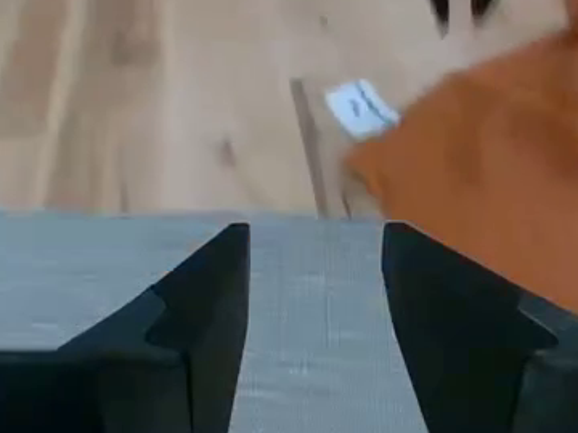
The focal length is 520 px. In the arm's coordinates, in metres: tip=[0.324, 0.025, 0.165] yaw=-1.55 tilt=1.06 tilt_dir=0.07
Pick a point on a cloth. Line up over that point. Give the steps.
Cloth: pixel (525, 165)
Going straight down, the gripper lands at: (323, 429)
Error right in the image ≈ 0.133 m
Error up in the image ≈ 0.141 m
Image right, in the arm's axes = (cos(yaw), sin(yaw)) = (cos(-1.55), sin(-1.55)) = (0.021, -1.000)
Image up, in the arm's axes = (-sin(yaw), cos(yaw)) = (1.000, 0.021)
Move = error right · image right + error up · image up = 0.133 · (0.021, -1.000) + 0.141 · (1.000, 0.021) = (0.144, -0.130) m
New position = tip + move = (0.324, 0.025) + (0.144, -0.130) = (0.468, -0.105) m
Length of the move = √(0.144² + (-0.130)²) = 0.194 m
Lined up before the move (within 0.02 m)? 0.194 ≥ 0.02, so no
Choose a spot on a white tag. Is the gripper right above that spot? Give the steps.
White tag: pixel (365, 114)
Going straight down, the gripper lands at: (323, 429)
Error right in the image ≈ 0.042 m
Error up in the image ≈ 0.193 m
Image right, in the arm's axes = (cos(yaw), sin(yaw)) = (cos(-1.55), sin(-1.55)) = (0.021, -1.000)
Image up, in the arm's axes = (-sin(yaw), cos(yaw)) = (1.000, 0.021)
Move = error right · image right + error up · image up = 0.042 · (0.021, -1.000) + 0.193 · (1.000, 0.021) = (0.194, -0.038) m
New position = tip + move = (0.324, 0.025) + (0.194, -0.038) = (0.518, -0.013) m
Length of the move = √(0.194² + (-0.038)²) = 0.198 m
Lined up (within 0.02 m)? 0.198 ≥ 0.02, so no
